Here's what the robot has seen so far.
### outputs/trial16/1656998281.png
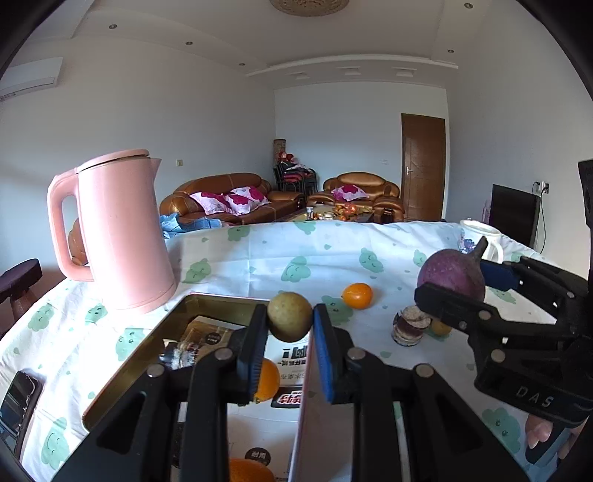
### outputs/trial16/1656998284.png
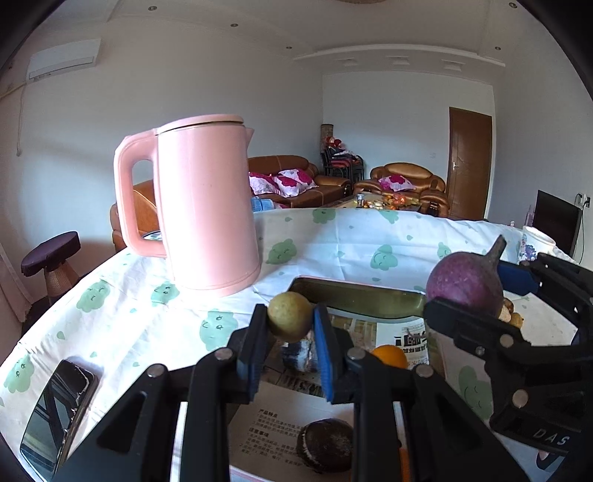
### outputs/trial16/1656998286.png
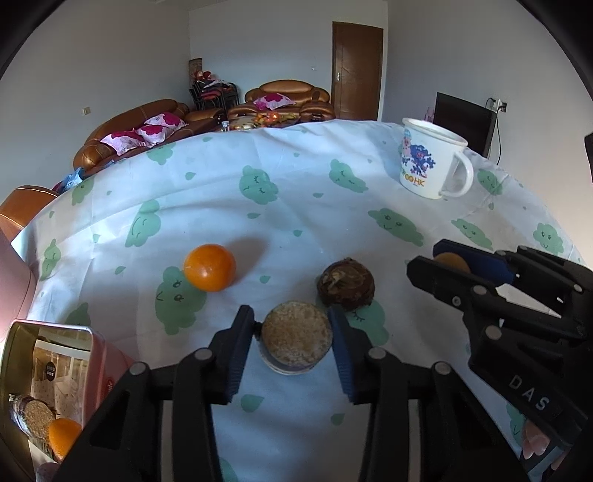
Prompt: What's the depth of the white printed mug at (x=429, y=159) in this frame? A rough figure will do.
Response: 0.2 m.

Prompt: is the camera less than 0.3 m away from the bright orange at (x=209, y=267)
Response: Yes.

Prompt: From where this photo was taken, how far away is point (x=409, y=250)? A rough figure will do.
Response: 0.2 m.

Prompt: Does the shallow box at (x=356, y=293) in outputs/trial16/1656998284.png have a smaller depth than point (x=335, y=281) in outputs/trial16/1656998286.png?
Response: No.

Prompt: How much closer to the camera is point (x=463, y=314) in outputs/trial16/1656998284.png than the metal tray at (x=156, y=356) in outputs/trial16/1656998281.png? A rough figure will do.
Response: 0.1 m.

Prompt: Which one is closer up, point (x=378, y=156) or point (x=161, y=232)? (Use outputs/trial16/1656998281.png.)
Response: Point (x=161, y=232).

